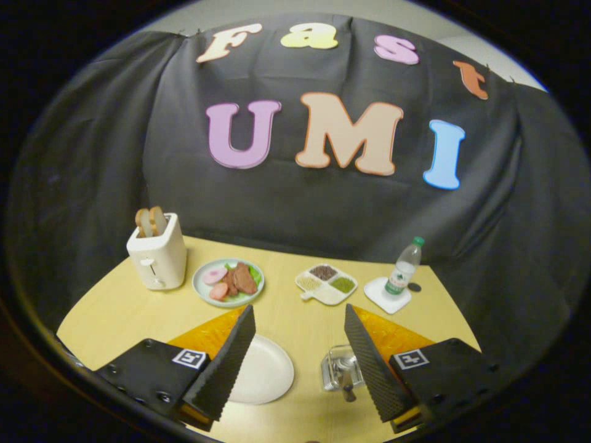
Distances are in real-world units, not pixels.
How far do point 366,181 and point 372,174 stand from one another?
3.5 cm

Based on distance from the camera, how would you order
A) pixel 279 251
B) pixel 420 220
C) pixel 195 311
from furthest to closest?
pixel 279 251 > pixel 420 220 > pixel 195 311

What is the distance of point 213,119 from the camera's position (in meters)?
0.649

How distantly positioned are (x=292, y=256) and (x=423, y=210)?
1.812ft

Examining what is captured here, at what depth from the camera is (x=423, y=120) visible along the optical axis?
544 mm

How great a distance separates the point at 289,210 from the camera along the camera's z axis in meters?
0.767

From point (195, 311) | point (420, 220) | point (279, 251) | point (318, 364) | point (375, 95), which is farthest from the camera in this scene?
point (279, 251)

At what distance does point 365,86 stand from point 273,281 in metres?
0.831

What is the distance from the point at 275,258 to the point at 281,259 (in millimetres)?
23

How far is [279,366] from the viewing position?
0.291 metres

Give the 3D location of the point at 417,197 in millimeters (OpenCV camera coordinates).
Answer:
(459, -111, 663)

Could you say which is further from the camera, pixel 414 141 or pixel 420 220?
pixel 420 220

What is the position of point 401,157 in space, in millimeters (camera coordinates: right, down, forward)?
(376, -271, 620)

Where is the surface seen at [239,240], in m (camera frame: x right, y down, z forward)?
(-0.246, 0.092, 0.852)

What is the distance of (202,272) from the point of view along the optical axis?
56.0 cm

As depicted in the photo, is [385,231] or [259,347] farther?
[385,231]

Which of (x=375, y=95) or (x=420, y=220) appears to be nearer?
(x=375, y=95)

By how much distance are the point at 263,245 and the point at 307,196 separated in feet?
1.006

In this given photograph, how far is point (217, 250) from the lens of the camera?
2.390 feet

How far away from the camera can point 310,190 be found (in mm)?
724

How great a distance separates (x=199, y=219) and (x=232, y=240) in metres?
0.190

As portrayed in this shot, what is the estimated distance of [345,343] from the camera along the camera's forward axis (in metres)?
0.361

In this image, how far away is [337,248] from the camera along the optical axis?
0.799m
